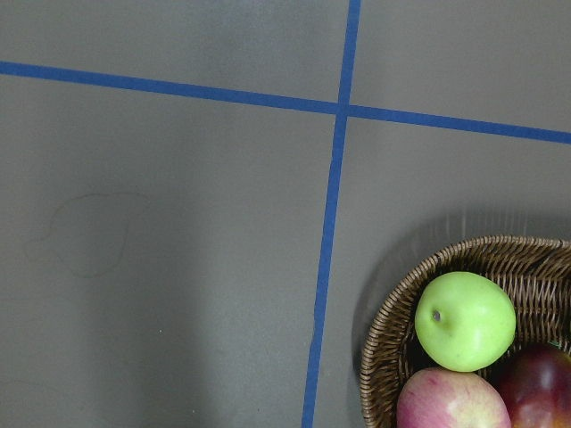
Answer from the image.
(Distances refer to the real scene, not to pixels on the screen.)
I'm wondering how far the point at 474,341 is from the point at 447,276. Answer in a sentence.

The estimated distance from the point at 474,341 to the point at 447,276 is 5.2 cm.

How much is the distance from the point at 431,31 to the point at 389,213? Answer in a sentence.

The direct distance between the point at 431,31 and the point at 389,213 works out to 16.1 cm.

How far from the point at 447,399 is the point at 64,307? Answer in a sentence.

The actual distance between the point at 64,307 and the point at 447,399 is close to 30.7 cm.

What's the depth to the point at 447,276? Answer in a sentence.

Relative to the camera, the point at 447,276 sits at a depth of 32.5 cm.

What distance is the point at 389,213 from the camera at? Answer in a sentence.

The depth of the point at 389,213 is 36.0 cm.

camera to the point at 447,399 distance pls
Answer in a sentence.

Relative to the camera, the point at 447,399 sits at a depth of 29.6 cm.

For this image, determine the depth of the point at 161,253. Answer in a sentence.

In camera coordinates, the point at 161,253 has a depth of 34.4 cm.

